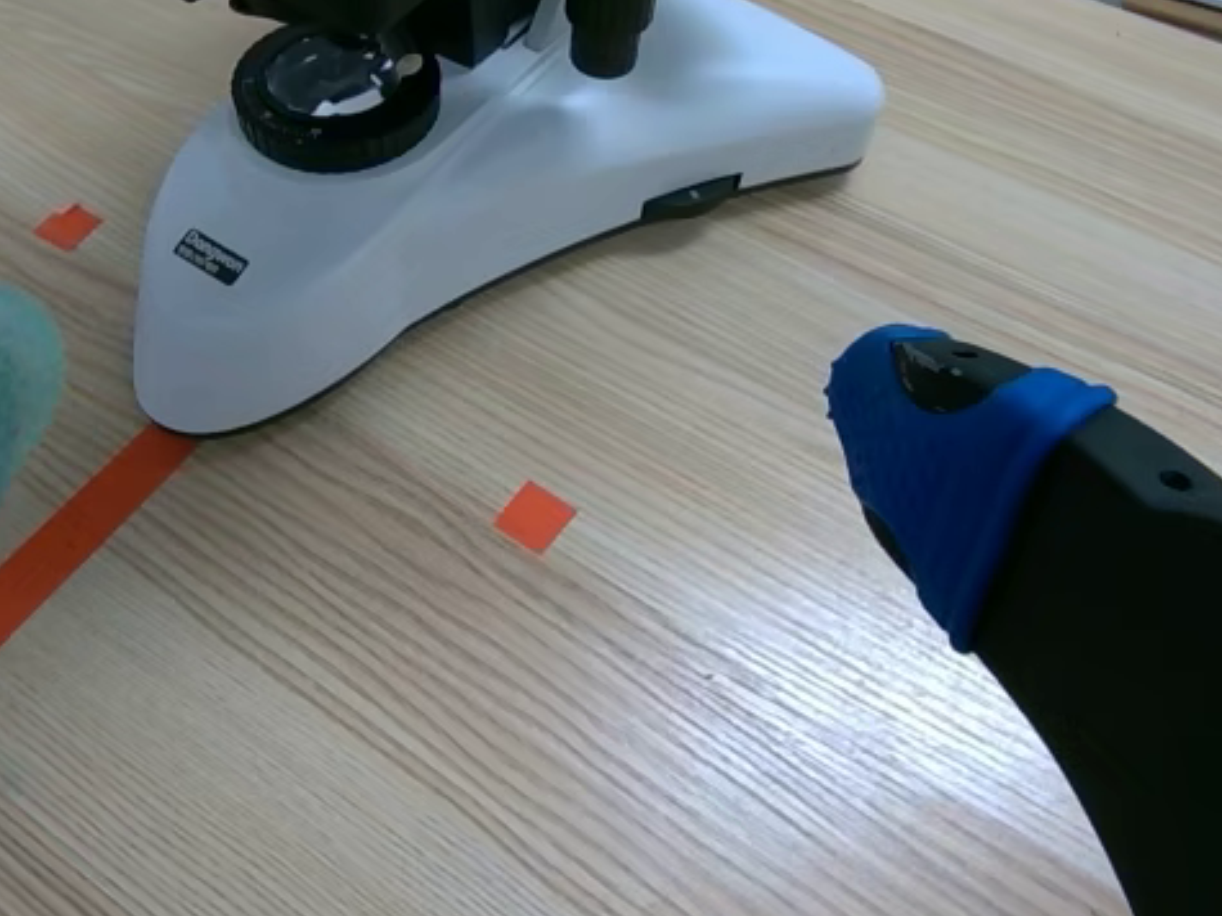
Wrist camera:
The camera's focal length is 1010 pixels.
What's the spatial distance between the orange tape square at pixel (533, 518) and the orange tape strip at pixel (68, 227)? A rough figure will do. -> Approximately 21 centimeters
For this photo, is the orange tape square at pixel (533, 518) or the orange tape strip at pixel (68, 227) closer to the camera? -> The orange tape square
